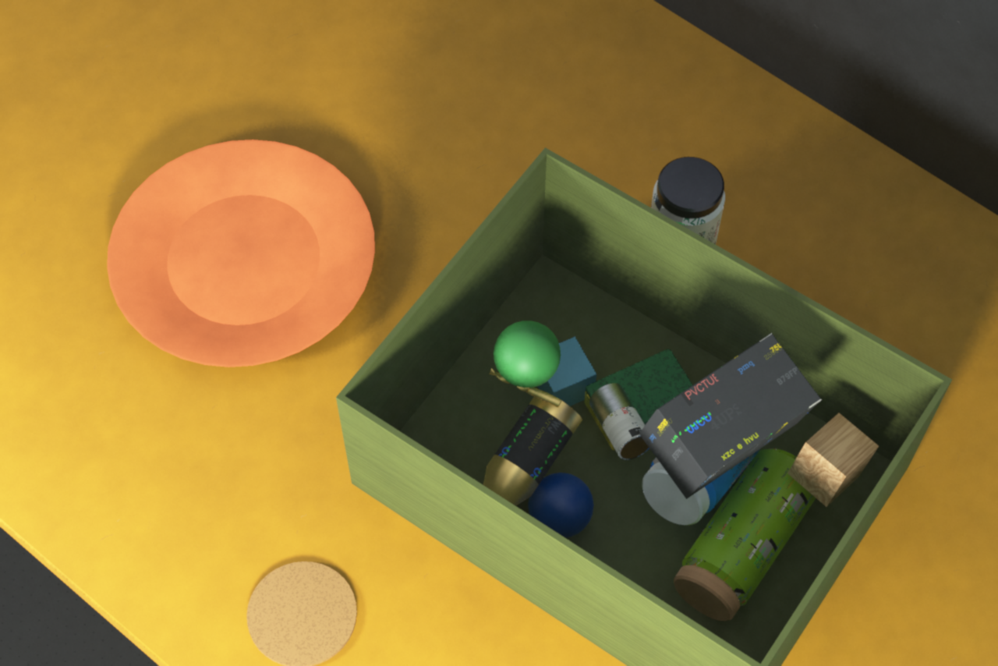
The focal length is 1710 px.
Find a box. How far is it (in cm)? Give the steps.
Location: (729, 416)
Endpoints: (659, 462), (797, 368)
Size in pixels = sqrt((797 - 659)^2 + (462 - 368)^2) = 167 px
Actual size: about 13.6 cm
Distance from the camera = focal length * actual size / size in pixels = 1710 * 13.6 / 167 = 139.3 cm
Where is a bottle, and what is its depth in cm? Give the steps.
Location: (530, 450)
Endpoints: (508, 433), (552, 463)
Size in pixels = sqrt((552 - 508)^2 + (463 - 433)^2) = 53 px
Actual size: about 4.5 cm
Distance from the camera = focal length * actual size / size in pixels = 1710 * 4.5 / 53 = 145.2 cm
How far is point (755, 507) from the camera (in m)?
1.448
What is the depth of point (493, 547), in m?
1.428
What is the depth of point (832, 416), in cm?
154.4
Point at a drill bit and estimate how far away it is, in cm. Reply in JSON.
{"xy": [532, 391], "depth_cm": 146.1}
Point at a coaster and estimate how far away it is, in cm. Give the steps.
Location: (302, 614)
Endpoints: (247, 613), (356, 613)
Size in pixels = 356 - 247 = 109 px
Actual size: about 9.4 cm
Distance from the camera = focal length * actual size / size in pixels = 1710 * 9.4 / 109 = 147.5 cm
